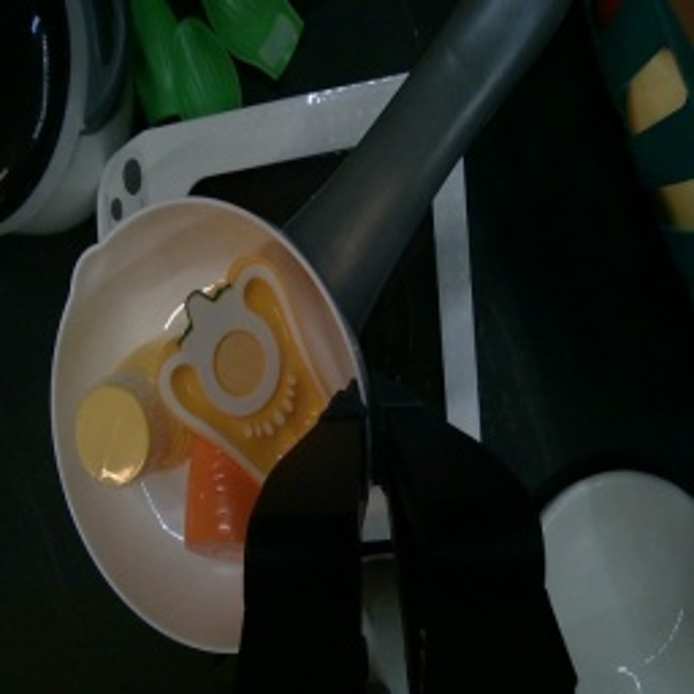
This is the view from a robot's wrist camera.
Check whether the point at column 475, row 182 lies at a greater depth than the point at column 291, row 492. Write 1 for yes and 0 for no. 1
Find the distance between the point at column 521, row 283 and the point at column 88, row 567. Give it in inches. Close to 11.2 inches.
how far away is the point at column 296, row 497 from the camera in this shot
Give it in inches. I'd say 3.2 inches.
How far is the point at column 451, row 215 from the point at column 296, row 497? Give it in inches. My estimate is 6.5 inches.
